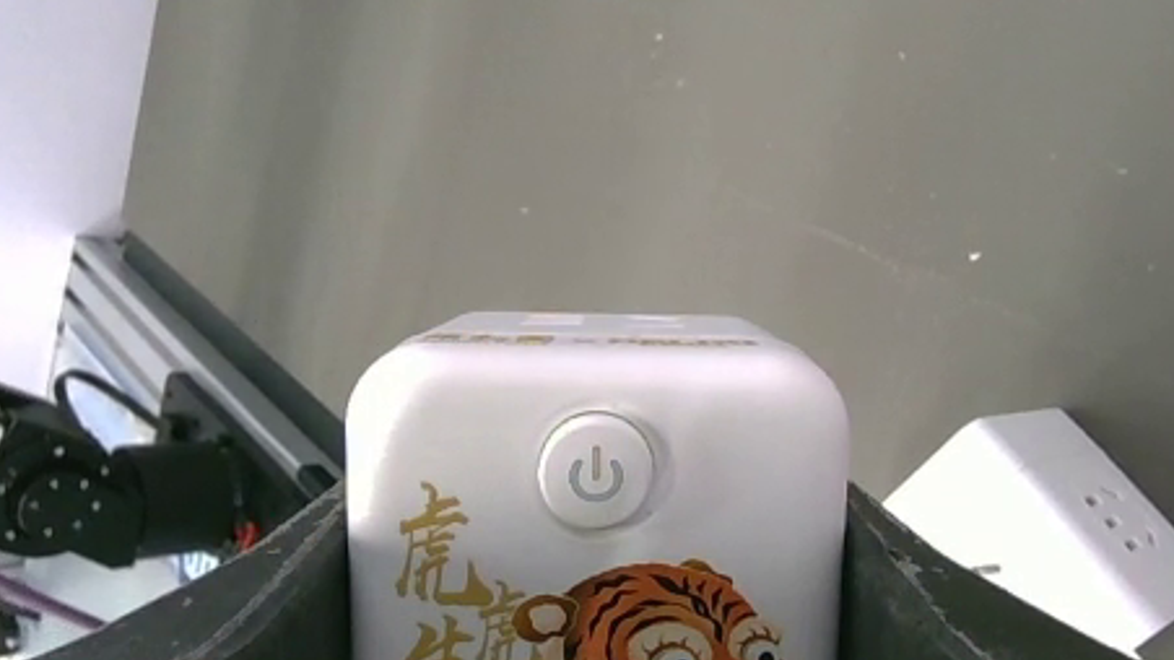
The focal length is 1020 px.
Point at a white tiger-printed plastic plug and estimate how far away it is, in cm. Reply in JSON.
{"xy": [596, 502], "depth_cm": 10.9}
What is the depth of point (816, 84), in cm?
32.9
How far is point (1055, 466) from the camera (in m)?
0.239
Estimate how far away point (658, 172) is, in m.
0.374
